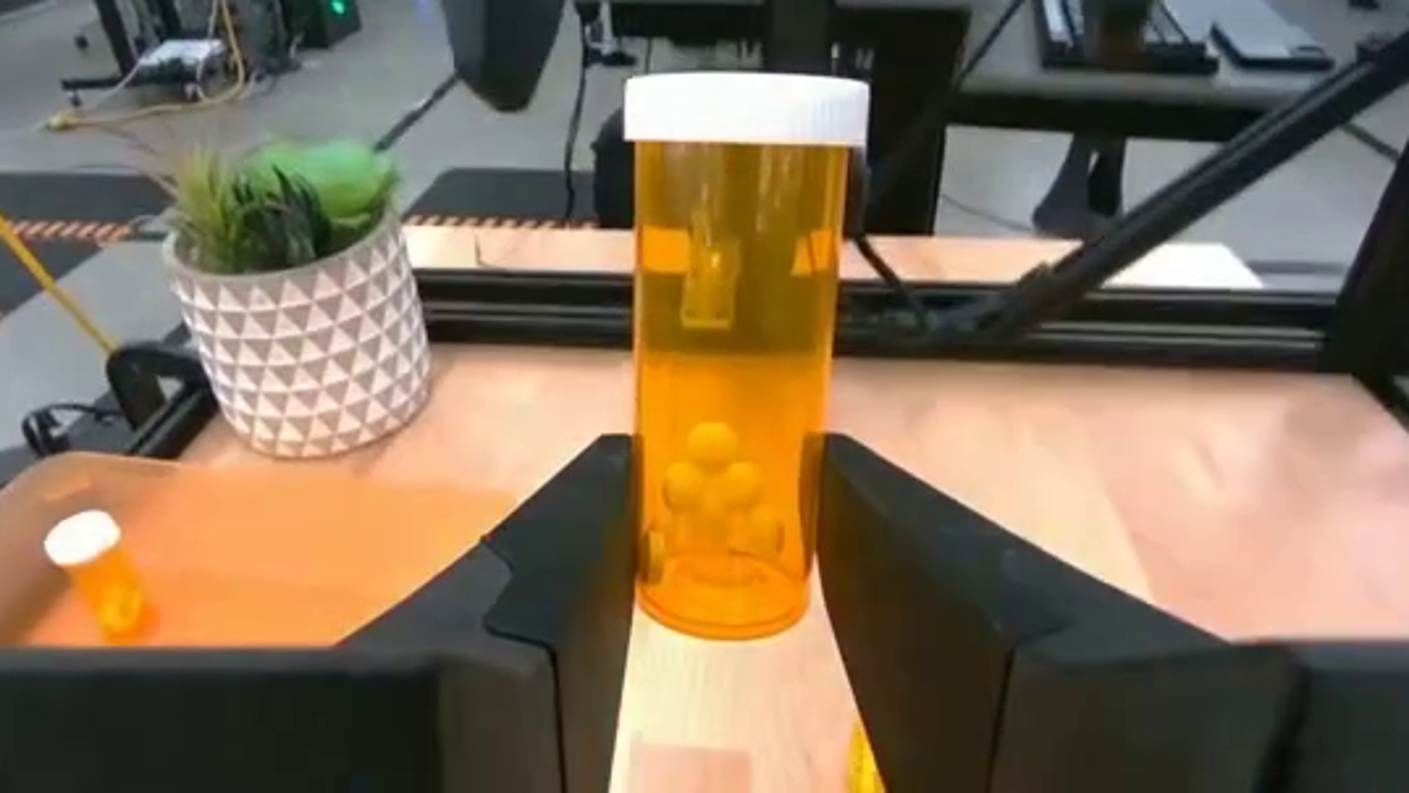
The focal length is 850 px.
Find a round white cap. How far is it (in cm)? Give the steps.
Position in the image: (722, 106)
Endpoints: (625, 104), (866, 113)
Size in the image = sqrt((866 - 625)**2 + (113 - 104)**2) = 241 px
Physical size ~ 2.5 cm
Distance from the camera = focal length * physical size / size in the image = 850 * 2.5 / 241 = 8.8 cm
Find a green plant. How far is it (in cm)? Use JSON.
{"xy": [279, 211], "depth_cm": 44.2}
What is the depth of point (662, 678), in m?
0.370
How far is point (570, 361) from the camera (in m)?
0.578
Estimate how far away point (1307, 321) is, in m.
0.552
